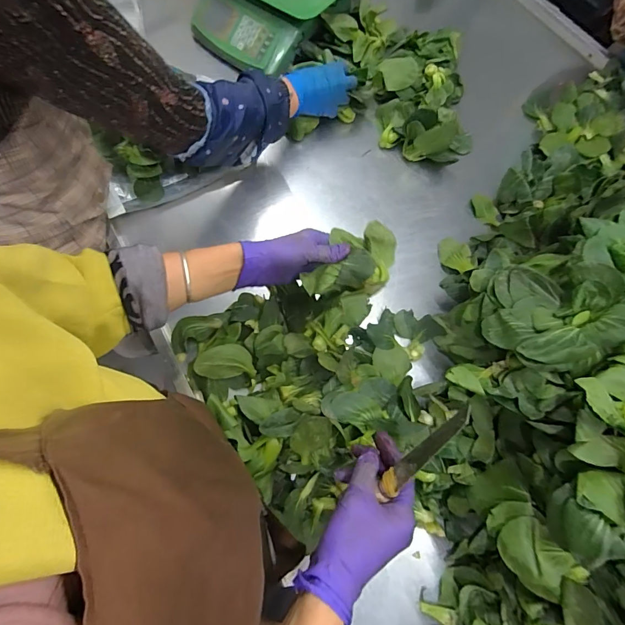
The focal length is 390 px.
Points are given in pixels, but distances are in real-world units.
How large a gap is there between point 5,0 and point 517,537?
2.166ft

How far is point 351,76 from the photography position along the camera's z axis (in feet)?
2.228

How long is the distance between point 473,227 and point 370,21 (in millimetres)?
496

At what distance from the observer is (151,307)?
1.337ft

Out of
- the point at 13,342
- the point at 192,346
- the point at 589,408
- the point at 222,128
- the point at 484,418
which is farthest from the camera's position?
the point at 192,346

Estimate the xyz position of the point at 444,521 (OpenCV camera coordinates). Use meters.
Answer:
(0.171, 0.271, 0.541)

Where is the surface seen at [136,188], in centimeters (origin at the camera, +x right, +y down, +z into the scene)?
(-31.0, -22.0, 64.3)

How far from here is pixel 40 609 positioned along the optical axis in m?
0.166

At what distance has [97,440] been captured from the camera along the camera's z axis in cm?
20.5

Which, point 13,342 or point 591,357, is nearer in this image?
point 13,342

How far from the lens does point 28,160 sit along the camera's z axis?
1.437 feet

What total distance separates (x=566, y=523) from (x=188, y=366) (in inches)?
18.64

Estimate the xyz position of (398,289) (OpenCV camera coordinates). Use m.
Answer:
(0.140, -0.041, 0.643)

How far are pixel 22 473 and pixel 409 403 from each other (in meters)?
0.466

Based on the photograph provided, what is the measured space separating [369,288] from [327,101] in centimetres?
39.7

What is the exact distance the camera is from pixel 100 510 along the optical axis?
18.4 centimetres

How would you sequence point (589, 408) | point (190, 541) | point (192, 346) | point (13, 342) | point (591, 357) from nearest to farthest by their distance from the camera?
1. point (13, 342)
2. point (190, 541)
3. point (589, 408)
4. point (591, 357)
5. point (192, 346)

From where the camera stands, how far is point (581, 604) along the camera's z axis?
39.2 cm

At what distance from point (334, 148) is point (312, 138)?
0.052m

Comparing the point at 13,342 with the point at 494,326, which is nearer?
the point at 13,342

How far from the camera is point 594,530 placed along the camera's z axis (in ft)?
1.232

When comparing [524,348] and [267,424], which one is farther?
[267,424]

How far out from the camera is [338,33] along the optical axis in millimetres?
745
